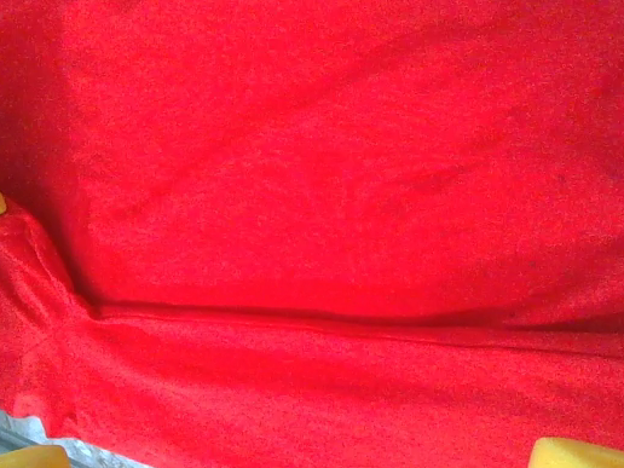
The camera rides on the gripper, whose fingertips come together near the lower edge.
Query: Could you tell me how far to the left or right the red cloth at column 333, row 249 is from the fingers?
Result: Right: 0.7 inches.
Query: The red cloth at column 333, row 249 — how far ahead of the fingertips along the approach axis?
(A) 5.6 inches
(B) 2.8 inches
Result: A
